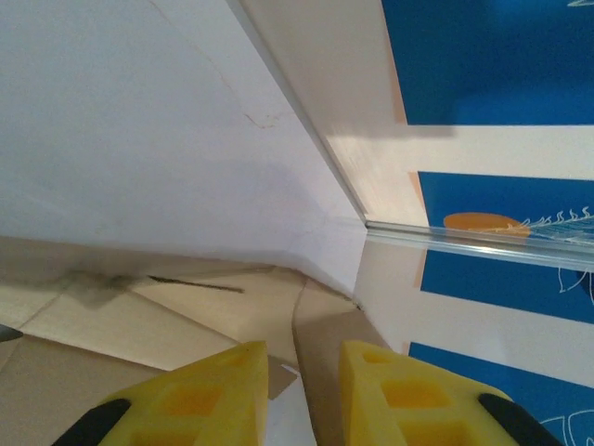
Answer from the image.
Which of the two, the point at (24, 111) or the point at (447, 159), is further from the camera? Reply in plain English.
Between the point at (447, 159) and the point at (24, 111), the one that lies farther from the camera is the point at (447, 159).
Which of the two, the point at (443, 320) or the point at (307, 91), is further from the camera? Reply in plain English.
Between the point at (307, 91) and the point at (443, 320), the one that lies farther from the camera is the point at (443, 320).
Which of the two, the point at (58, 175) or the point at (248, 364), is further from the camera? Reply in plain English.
Between the point at (248, 364) and the point at (58, 175), the one that lies farther from the camera is the point at (58, 175).
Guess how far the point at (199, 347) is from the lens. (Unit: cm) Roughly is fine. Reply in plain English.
The point at (199, 347) is at a depth of 34 cm.
